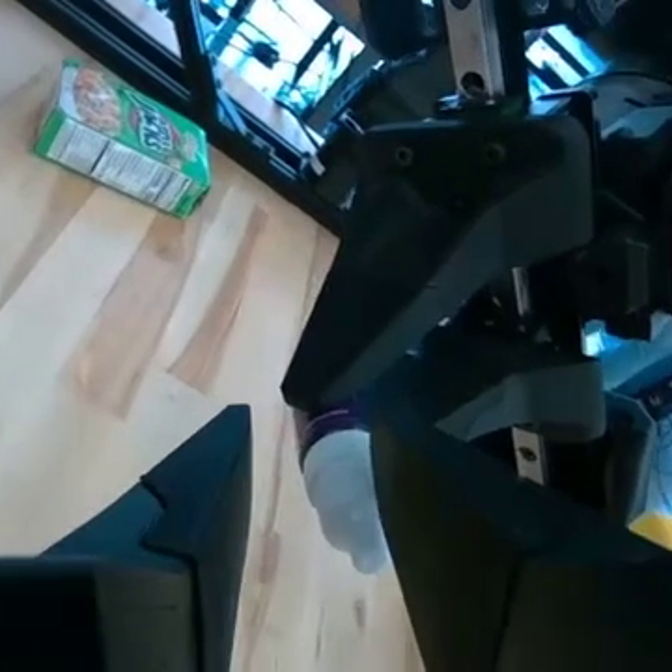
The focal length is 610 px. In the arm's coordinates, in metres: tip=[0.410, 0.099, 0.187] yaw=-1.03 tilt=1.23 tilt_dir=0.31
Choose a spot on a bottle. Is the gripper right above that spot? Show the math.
Bottle: pixel (335, 437)
Spot straight below the gripper: (307, 451)
Gap right in the image ≈ 0.006 m
Gap up in the image ≈ 0.004 m
Image right, in the arm's axes = (cos(yaw), sin(yaw)) = (cos(-1.03), sin(-1.03)) = (0.515, -0.857)
Image up, in the arm's axes = (-sin(yaw), cos(yaw)) = (0.857, 0.515)
Move = gap right · image right + gap up · image up = 0.006 · (0.515, -0.857) + 0.004 · (0.857, 0.515) = (0.007, -0.003) m
Goal = tip + move = (0.410, 0.099) + (0.007, -0.003) = (0.417, 0.096) m
Length of the move = √(0.007² + (-0.003)²) = 0.008 m
Lined up (within 0.02 m)? 0.008 < 0.02, so yes
